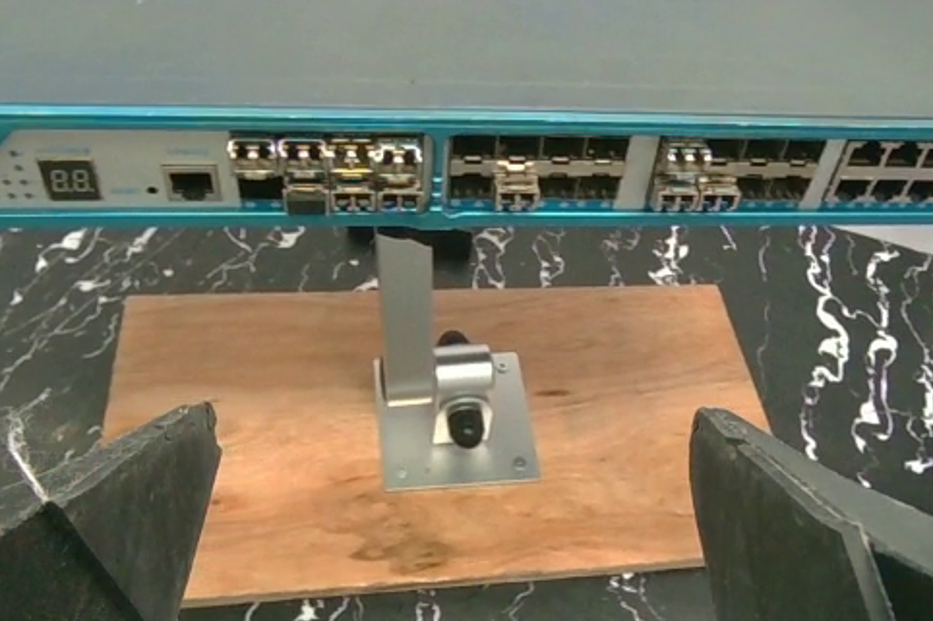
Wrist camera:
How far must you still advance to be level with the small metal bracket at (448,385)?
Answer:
21.0 cm
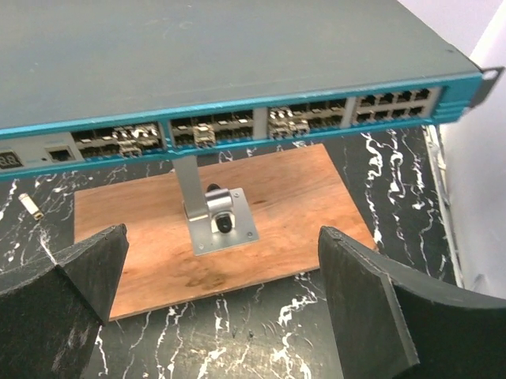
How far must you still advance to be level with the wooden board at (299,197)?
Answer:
27.1 cm
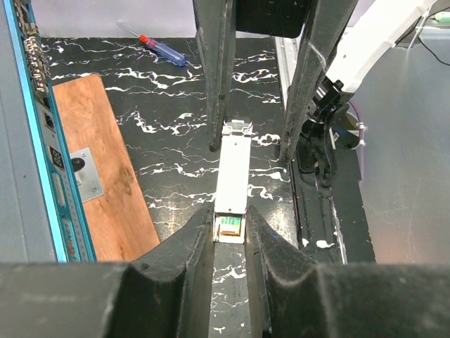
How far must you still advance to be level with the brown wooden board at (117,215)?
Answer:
18.2 cm
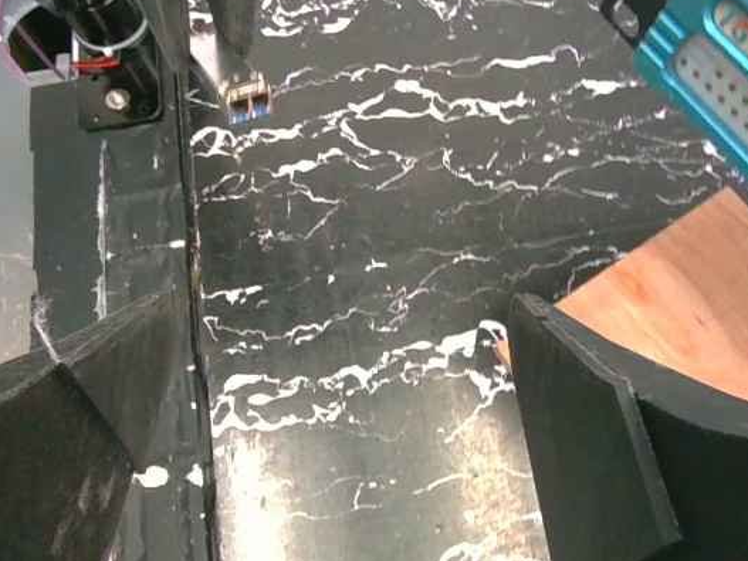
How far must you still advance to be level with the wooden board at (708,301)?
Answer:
15.5 cm
